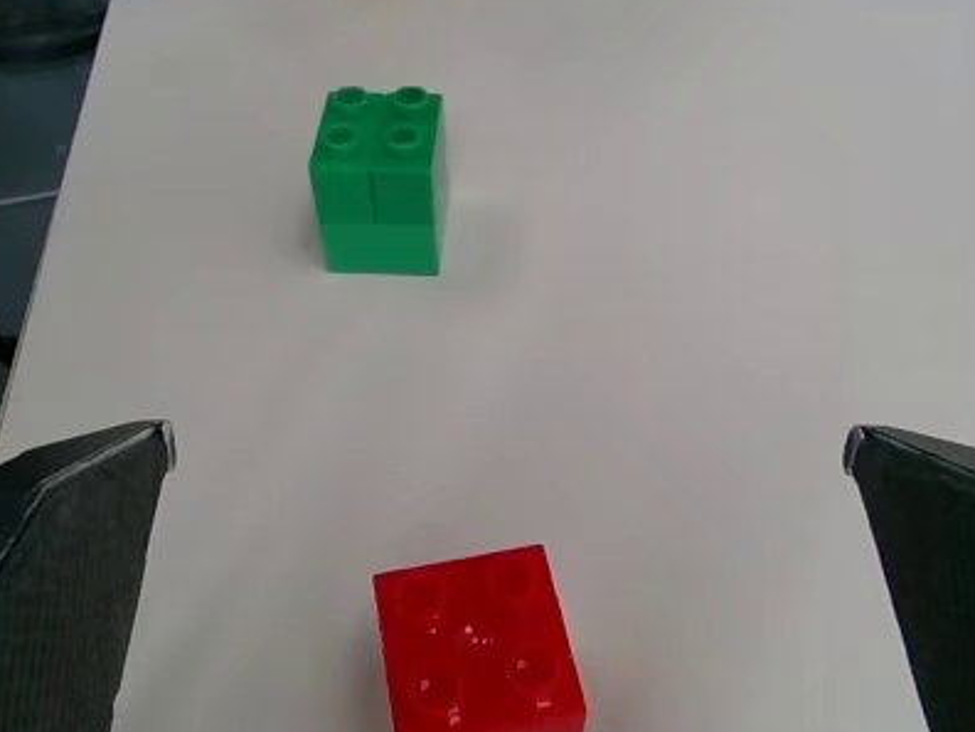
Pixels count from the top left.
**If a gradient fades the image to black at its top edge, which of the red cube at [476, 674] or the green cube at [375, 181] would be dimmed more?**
the green cube

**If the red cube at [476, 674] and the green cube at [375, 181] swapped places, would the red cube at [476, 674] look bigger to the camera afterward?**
no

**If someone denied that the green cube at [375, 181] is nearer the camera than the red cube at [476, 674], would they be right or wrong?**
right

